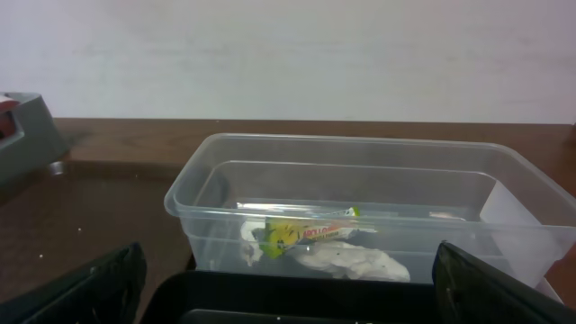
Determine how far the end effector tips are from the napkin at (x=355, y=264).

169 millimetres

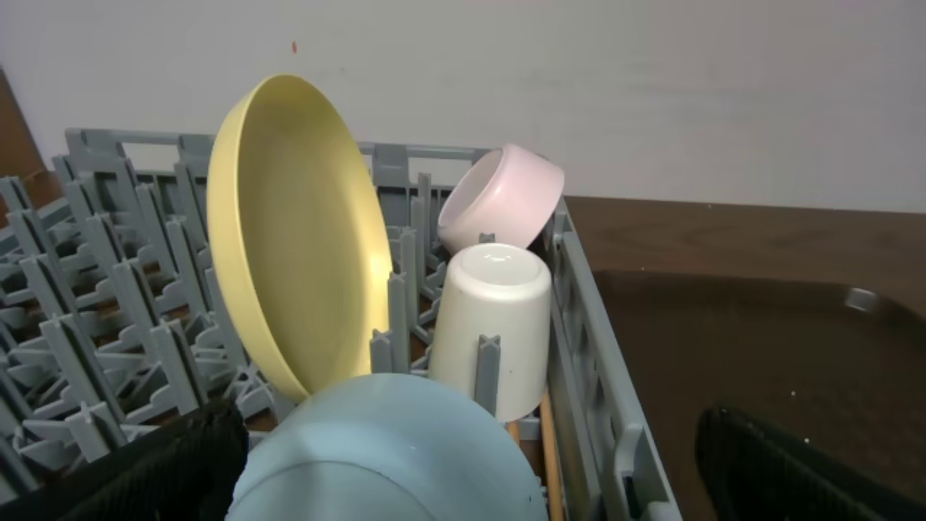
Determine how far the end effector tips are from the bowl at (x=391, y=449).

54 millimetres

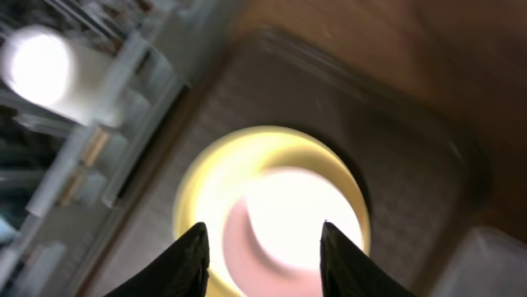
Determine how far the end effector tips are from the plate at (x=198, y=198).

194 millimetres

